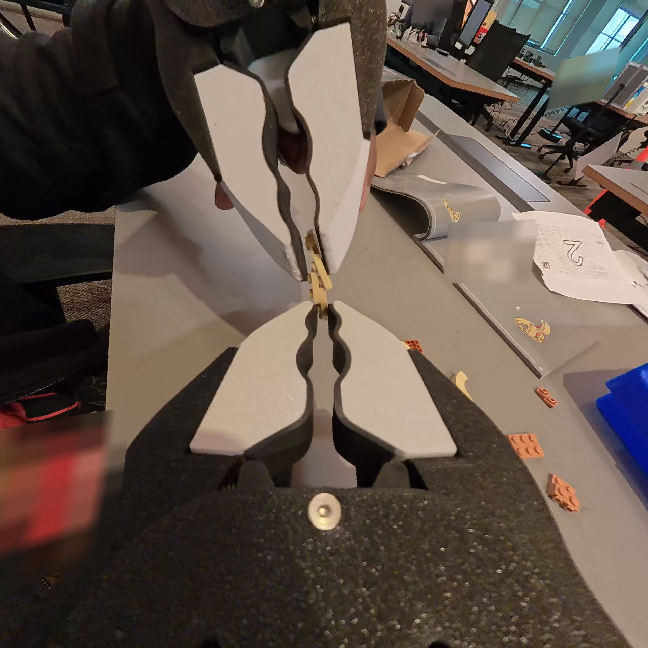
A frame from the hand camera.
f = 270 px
Depth check: is the surface at (599,534) in front of the surface at (202,218) from the camera's point of view?
(A) Yes
(B) No
=> (A) Yes
How far away from the viewer does the surface at (337,73) sit?
(A) 5 centimeters
(B) 11 centimeters
(C) 22 centimeters
(D) 2 centimeters
=> (B) 11 centimeters
Which is closest to the camera between the surface at (94,340) and the surface at (301,573)?
(A) the surface at (94,340)
(B) the surface at (301,573)
=> (B) the surface at (301,573)
Are the camera and the surface at (266,222) separated by more than 5.6 centimeters?
(A) No
(B) Yes
=> (B) Yes
Could you tell me how far apart the surface at (6,8) and the surface at (599,534) really are?
(A) 1431 centimeters
(B) 2450 centimeters
(C) 836 centimeters
(D) 489 centimeters
=> (D) 489 centimeters
What's the 3D distance the surface at (337,73) to the surface at (202,218)?
(A) 41 centimeters
(B) 10 centimeters
(C) 20 centimeters
=> (C) 20 centimeters
